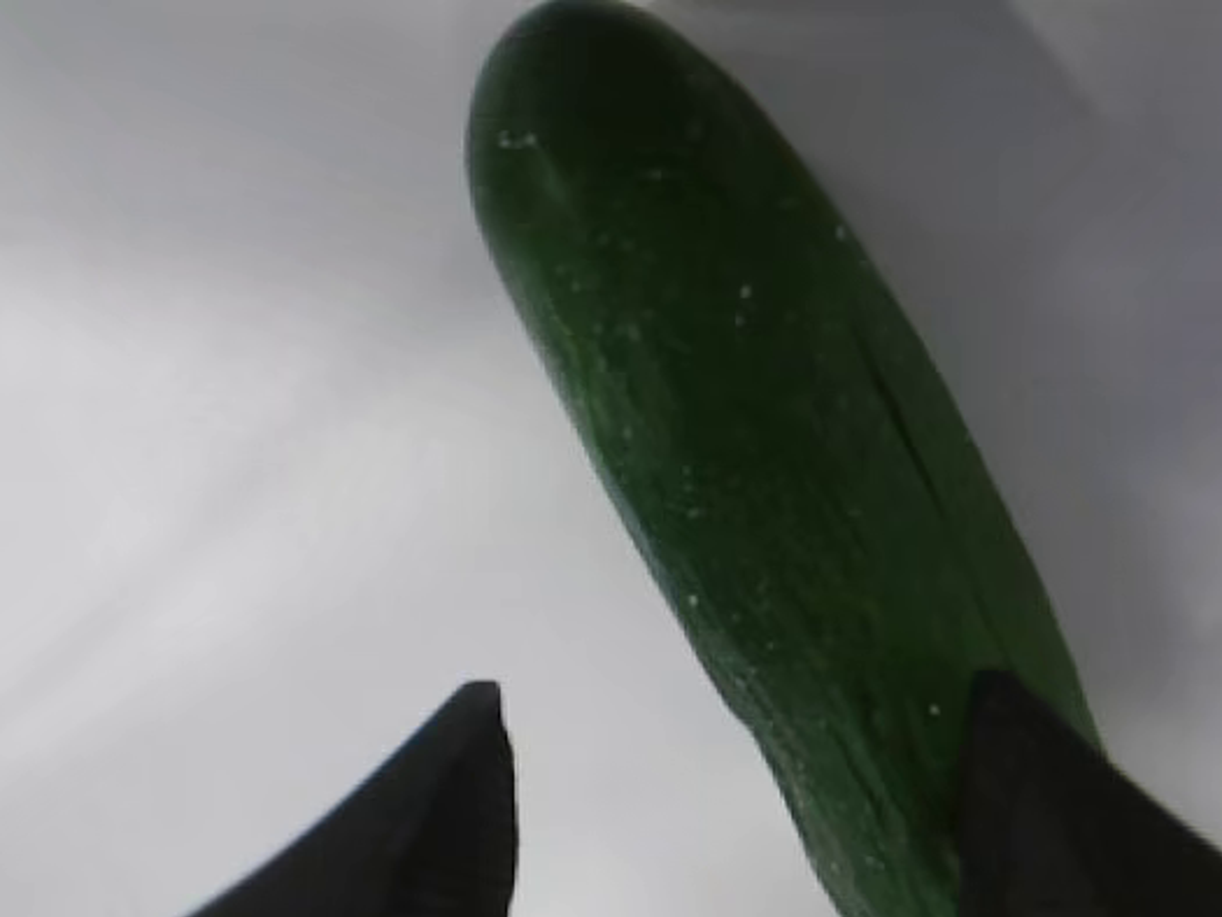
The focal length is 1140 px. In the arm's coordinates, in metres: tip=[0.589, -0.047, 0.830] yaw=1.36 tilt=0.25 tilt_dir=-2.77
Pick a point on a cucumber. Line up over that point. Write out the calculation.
Cucumber: at (759, 534)
Spot straight below the gripper: (772, 607)
Error right in the picture ≈ 0.003 m
Error up in the picture ≈ 0.024 m
Picture right, in the arm's axes = (cos(yaw), sin(yaw)) = (cos(1.36), sin(1.36)) = (0.209, 0.978)
Picture up, in the arm's axes = (-sin(yaw), cos(yaw)) = (-0.978, 0.209)
Move = error right * picture right + error up * picture up = 0.003 * (0.209, 0.978) + 0.024 * (-0.978, 0.209) = (-0.023, 0.008) m
Target = tip + move = (0.589, -0.047) + (-0.023, 0.008) = (0.566, -0.039) m
Length of the move = sqrt((-0.023)^2 + 0.008^2) = 0.024 m
Lined up to begin with (within 0.02 m)? 0.024 >= 0.02, so no
